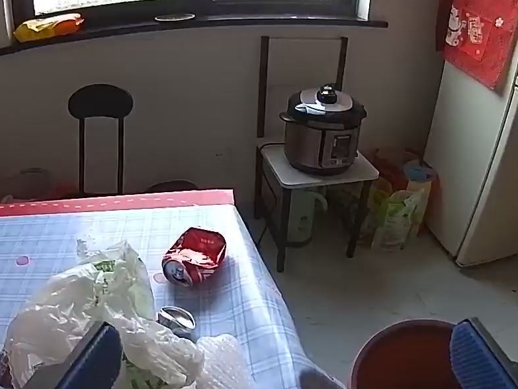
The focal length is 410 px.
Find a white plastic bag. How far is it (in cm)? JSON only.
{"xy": [110, 286], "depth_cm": 35.6}
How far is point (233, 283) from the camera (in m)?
0.598
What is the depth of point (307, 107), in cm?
135.0
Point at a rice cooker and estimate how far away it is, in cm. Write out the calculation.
Position in the image: (323, 118)
Opposite edges: (310, 173), (330, 84)
Apparent span = sqrt((330 - 310)^2 + (173 - 84)^2) = 91 px
True span: about 32.4 cm
Depth = focal length * true span / apparent span = 410 * 32.4 / 91 = 146.0 cm
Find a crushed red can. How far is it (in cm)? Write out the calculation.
Position in the image: (198, 254)
Opposite edges: (170, 280), (218, 232)
Apparent span = sqrt((218 - 170)^2 + (280 - 232)^2) = 68 px
True span: about 10.6 cm
Depth = focal length * true span / apparent span = 410 * 10.6 / 68 = 63.9 cm
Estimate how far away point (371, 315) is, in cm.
149.7
